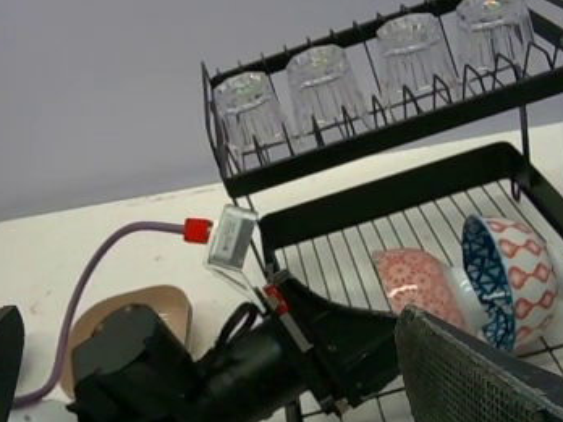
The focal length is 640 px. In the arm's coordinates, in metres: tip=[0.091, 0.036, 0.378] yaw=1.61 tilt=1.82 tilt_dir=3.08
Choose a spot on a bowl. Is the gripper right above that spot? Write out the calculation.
Bowl: pixel (518, 278)
Where the gripper would land: below the picture
Gap right in the picture ≈ 0.141 m
Gap up in the picture ≈ 0.247 m
Picture right, in the arm's axes = (cos(yaw), sin(yaw)) = (cos(1.61), sin(1.61)) = (-0.039, 0.999)
Picture up, in the arm's axes = (-sin(yaw), cos(yaw)) = (-0.999, -0.039)
Move = gap right * picture right + gap up * picture up = 0.141 * (-0.039, 0.999) + 0.247 * (-0.999, -0.039) = (-0.252, 0.131) m
Target = tip + move = (0.091, 0.036) + (-0.252, 0.131) = (-0.161, 0.167) m
Distance to move = sqrt((-0.252)^2 + 0.131^2) = 0.284 m
Lined up (within 0.02 m)? 0.284 >= 0.02, so no
